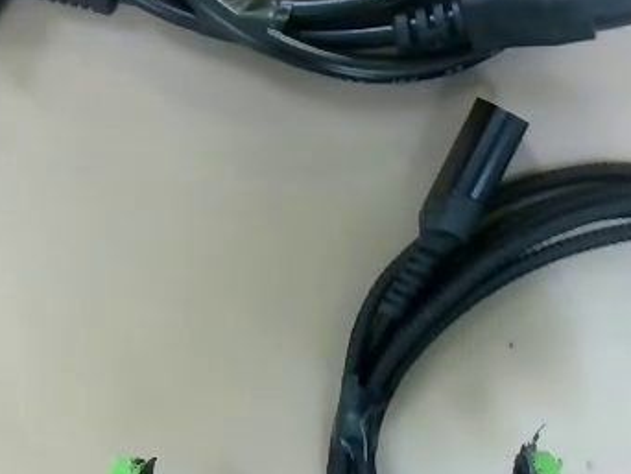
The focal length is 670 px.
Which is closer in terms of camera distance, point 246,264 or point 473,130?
point 473,130

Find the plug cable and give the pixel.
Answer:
(526, 6)

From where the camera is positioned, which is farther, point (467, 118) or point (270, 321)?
point (270, 321)

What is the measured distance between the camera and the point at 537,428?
0.173 m

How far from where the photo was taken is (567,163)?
158 mm

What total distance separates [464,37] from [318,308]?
76mm

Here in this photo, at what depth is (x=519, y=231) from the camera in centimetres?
15.1

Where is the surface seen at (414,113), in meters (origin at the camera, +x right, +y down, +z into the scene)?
(0.024, -0.030, 0.158)

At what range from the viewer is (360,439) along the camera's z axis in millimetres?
163

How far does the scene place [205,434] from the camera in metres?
0.180

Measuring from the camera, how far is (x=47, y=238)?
0.171 m

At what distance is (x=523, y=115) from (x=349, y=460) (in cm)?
9.8

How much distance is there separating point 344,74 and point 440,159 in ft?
0.109

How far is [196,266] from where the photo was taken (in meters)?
0.170

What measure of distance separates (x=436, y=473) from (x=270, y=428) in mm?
49

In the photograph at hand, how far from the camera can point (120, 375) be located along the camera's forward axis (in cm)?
17.8

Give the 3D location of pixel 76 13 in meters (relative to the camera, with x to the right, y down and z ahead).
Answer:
(-0.061, -0.058, 0.159)

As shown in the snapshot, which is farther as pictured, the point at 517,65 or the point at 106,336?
the point at 106,336
